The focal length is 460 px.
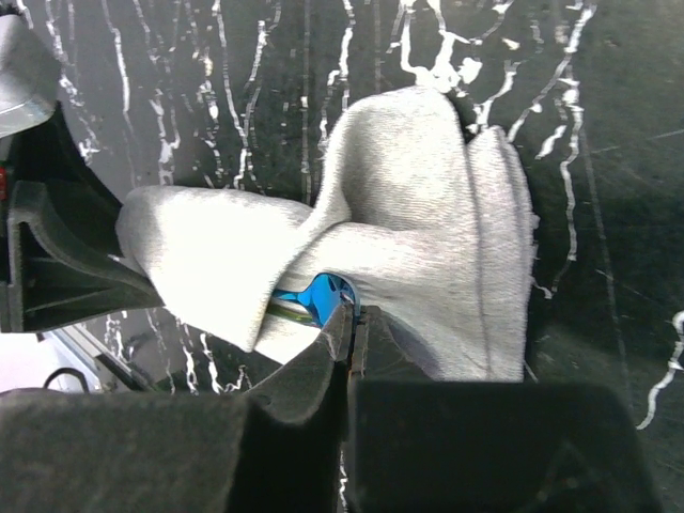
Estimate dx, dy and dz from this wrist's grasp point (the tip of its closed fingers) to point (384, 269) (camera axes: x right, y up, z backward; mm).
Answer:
(10, 14, -14)

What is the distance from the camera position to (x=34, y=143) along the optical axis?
0.817 ft

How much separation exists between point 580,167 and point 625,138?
14mm

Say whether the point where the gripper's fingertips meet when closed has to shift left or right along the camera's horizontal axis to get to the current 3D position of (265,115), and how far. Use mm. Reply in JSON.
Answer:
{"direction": "left", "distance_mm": 41}

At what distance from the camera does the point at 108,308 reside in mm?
295

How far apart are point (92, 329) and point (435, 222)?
484mm

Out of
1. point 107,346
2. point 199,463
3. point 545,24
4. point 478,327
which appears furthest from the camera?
point 107,346

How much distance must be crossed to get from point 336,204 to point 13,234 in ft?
0.49

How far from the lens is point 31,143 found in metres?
0.25

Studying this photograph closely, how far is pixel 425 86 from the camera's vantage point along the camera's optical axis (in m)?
0.16

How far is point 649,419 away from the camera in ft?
0.47

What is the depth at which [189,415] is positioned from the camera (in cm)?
3.3

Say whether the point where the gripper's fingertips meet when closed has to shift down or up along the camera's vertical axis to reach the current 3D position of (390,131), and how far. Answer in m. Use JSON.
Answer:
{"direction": "up", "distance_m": 0.063}

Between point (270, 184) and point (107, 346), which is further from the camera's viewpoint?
point (107, 346)

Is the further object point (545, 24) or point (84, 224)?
point (84, 224)

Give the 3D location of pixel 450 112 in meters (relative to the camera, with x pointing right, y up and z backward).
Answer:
(0.036, 0.047, -0.151)

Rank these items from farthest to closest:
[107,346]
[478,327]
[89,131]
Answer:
[107,346] > [89,131] > [478,327]

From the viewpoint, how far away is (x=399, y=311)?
6.64 inches

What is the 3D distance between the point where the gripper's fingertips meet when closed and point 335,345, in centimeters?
4.4

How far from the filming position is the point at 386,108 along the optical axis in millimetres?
161

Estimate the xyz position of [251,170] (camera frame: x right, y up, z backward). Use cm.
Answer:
(-4.6, 4.4, -24.3)

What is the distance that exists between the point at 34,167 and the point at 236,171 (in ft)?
0.34

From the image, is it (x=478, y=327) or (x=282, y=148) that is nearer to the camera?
(x=478, y=327)

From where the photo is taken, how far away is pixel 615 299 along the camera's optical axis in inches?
5.46

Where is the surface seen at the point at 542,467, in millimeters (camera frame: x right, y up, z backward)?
(13, -14, -29)

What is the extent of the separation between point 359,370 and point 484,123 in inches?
3.91

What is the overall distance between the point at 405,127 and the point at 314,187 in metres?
0.07
